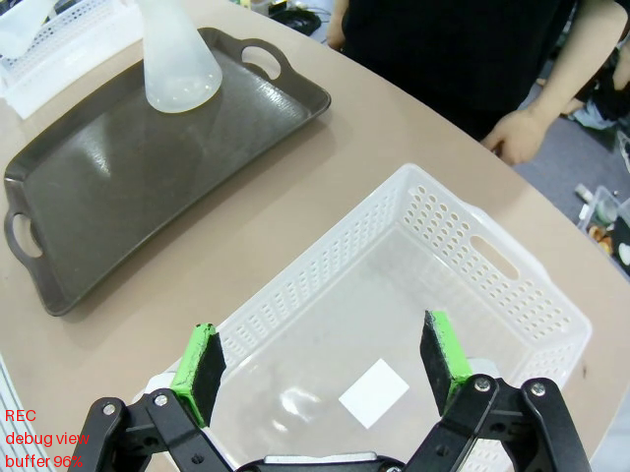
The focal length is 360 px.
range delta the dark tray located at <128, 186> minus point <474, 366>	26.7 cm
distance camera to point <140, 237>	34.1 cm
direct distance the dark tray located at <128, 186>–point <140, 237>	7.4 cm
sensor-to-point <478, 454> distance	22.7 cm
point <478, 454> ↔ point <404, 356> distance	10.9 cm
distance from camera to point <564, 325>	24.8 cm
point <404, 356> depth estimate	29.5 cm
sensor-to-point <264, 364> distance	29.2 cm
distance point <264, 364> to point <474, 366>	22.2 cm
